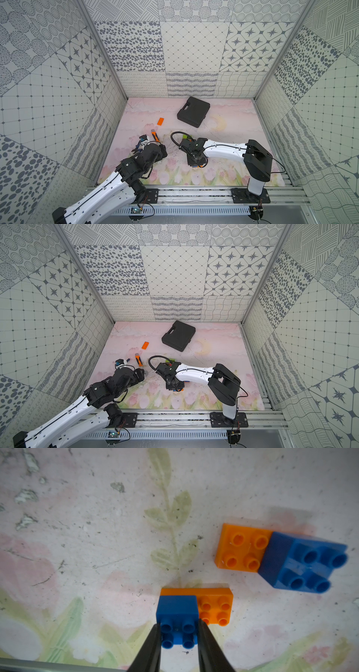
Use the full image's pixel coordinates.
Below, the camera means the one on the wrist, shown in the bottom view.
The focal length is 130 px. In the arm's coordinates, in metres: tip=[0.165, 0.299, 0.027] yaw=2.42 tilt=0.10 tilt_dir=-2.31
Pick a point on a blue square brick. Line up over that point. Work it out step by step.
Blue square brick: pixel (178, 609)
Going straight down, the gripper lands at: (178, 629)
Offset right in the image ≈ 0.000 m
Offset up in the image ≈ 0.016 m
Image right, in the arm's axes = (cos(yaw), sin(yaw)) = (cos(2.42), sin(2.42)) = (-0.751, 0.661)
Image up, in the arm's axes = (-sin(yaw), cos(yaw)) = (-0.661, -0.751)
Move = offset right * image right + offset up * image up = 0.000 * (-0.751, 0.661) + 0.016 * (-0.661, -0.751) = (-0.011, -0.012) m
Goal = tip + move = (0.165, 0.299) + (-0.011, -0.012) = (0.154, 0.287) m
Distance to move = sqrt((-0.011)^2 + (-0.012)^2) = 0.016 m
Lined up before the move (within 0.02 m)? 0.016 < 0.02, so yes
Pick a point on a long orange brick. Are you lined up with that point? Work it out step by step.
Long orange brick: pixel (214, 607)
Going straight down, the gripper lands at: (178, 629)
Offset right in the image ≈ 0.031 m
Offset up in the image ≈ 0.004 m
Image right, in the arm's axes = (cos(yaw), sin(yaw)) = (cos(2.42), sin(2.42)) = (-0.751, 0.661)
Image up, in the arm's axes = (-sin(yaw), cos(yaw)) = (-0.661, -0.751)
Move = offset right * image right + offset up * image up = 0.031 * (-0.751, 0.661) + 0.004 * (-0.661, -0.751) = (-0.026, 0.017) m
Goal = tip + move = (0.165, 0.299) + (-0.026, 0.017) = (0.139, 0.316) m
Distance to move = sqrt((-0.026)^2 + 0.017^2) = 0.031 m
Lined up (within 0.02 m)? 0.031 >= 0.02, so no
